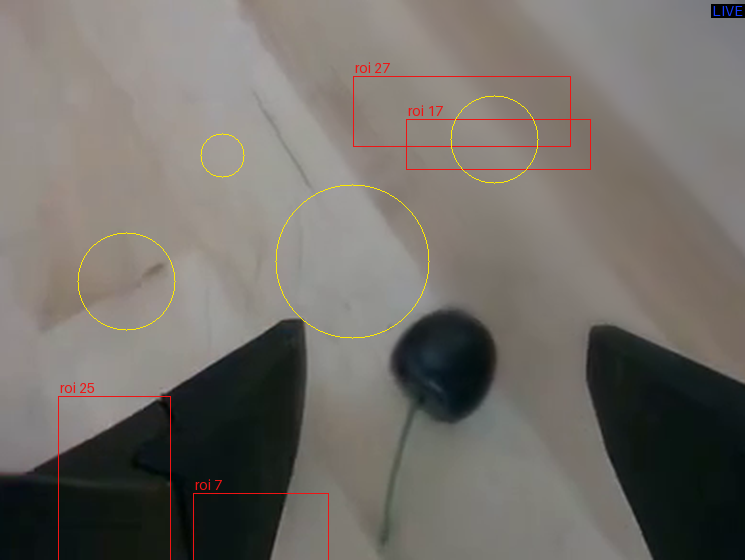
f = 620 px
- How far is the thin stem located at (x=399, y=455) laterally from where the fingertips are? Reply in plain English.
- The lateral shift required before the jaws line up with the thin stem located at (x=399, y=455) is 9 mm left.
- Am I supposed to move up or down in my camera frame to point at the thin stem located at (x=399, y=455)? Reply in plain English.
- Aiming the end effector at the thin stem located at (x=399, y=455) requires, in the camera image, a move down.
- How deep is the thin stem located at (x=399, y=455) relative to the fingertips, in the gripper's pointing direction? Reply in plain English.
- Measured along the approach axis, the fingertips are short of the thin stem located at (x=399, y=455) by 26 mm.
